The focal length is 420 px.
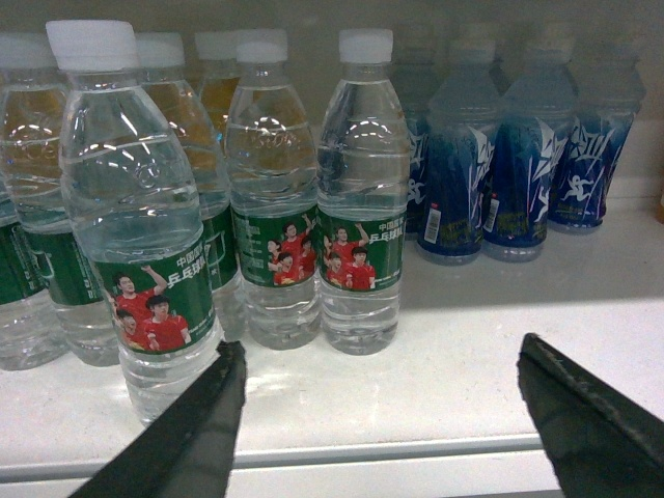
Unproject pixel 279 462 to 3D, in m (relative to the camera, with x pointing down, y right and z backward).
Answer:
(0.126, -0.037, -0.254)

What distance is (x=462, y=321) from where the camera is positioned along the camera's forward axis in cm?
36.4

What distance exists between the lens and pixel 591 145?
45.8cm

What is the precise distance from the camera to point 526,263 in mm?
453

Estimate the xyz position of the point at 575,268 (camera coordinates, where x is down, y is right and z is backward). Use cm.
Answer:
(1.1, 25.3, -44.4)

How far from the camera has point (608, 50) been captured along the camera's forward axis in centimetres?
42.6

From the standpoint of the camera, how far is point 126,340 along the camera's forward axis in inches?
8.59

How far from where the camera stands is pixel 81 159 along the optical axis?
0.594 ft

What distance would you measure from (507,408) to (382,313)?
0.350 ft

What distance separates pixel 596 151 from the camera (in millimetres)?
459

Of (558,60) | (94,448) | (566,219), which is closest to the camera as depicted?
(94,448)

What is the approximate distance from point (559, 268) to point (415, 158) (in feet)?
0.639

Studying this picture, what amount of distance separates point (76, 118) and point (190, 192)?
5.6 centimetres

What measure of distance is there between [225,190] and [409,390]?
0.190m

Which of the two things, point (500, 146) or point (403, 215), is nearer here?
point (403, 215)

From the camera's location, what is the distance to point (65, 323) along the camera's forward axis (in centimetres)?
29.3

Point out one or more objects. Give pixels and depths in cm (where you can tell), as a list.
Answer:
- water [136,222]
- white shelf [457,385]: 30.0 cm

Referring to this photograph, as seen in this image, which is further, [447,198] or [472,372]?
[447,198]
